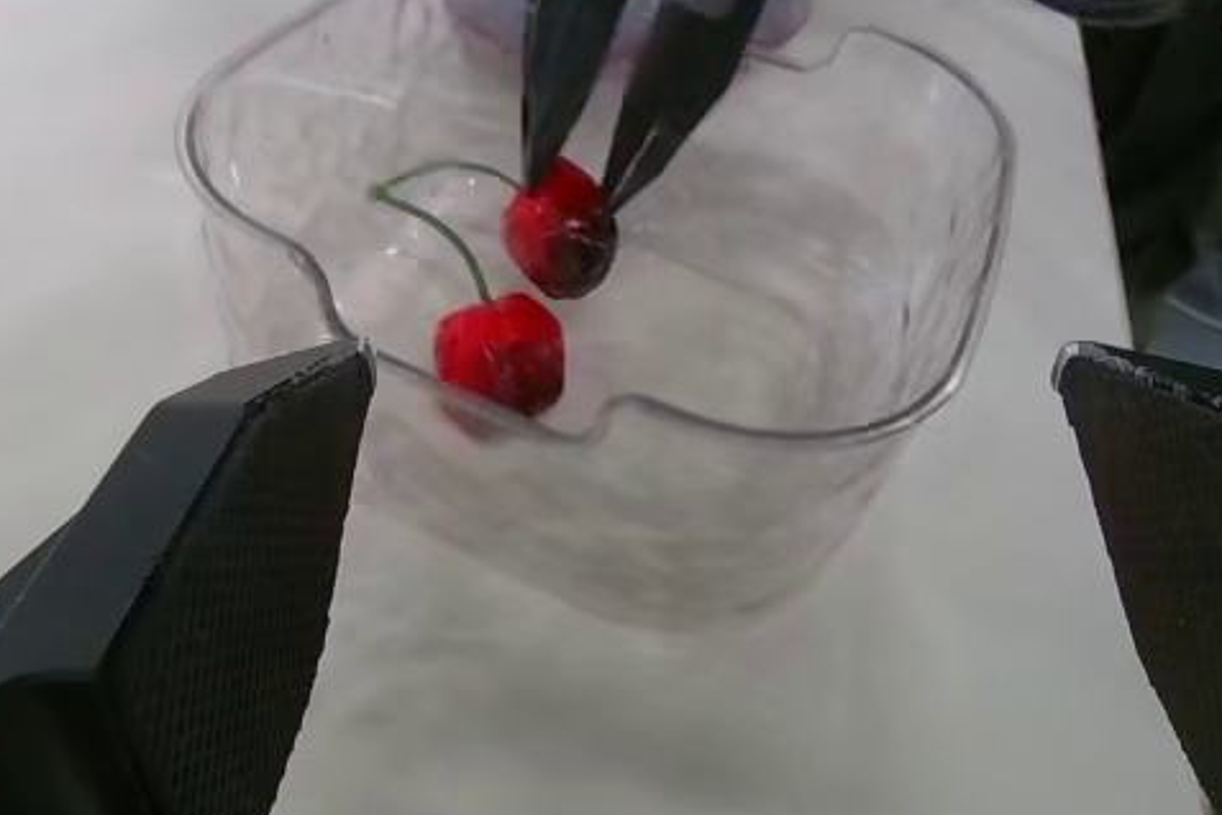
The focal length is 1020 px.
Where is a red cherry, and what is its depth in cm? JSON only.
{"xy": [557, 224], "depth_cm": 26.0}
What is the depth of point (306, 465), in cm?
8.3
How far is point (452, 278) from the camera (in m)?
0.277
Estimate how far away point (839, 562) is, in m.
0.232
